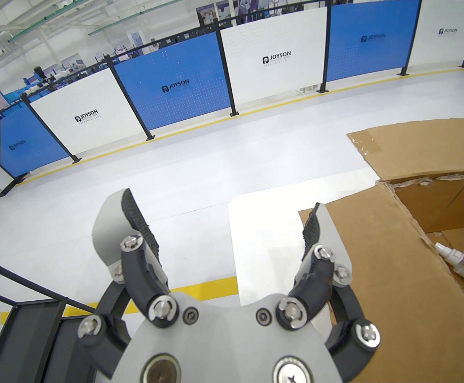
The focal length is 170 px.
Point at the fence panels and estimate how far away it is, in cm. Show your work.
Position in the image: (170, 91)
Endpoints: (132, 101), (223, 66)
Span in pixels = √((223 - 132)² + (101 - 66)²) = 97 px
Real span ≈ 140.0 cm
Depth = focal length × real span / span in pixels = 170 × 140.0 / 97 = 245.4 cm
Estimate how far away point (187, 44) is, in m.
2.114
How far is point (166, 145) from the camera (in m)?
2.567
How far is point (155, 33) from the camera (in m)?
3.932
